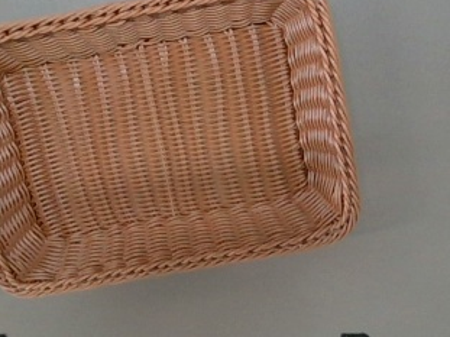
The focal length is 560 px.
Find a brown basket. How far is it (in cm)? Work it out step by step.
Position in the image: (159, 135)
Endpoints: (125, 1), (173, 270)
Apparent span = sqrt((173 - 125)^2 + (270 - 1)^2) = 273 px
Physical span: about 24.0 cm
Depth = focal length * physical span / apparent span = 560 * 24.0 / 273 = 49.2 cm
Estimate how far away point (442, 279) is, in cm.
57.5
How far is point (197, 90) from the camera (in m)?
0.54
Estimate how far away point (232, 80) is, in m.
0.54
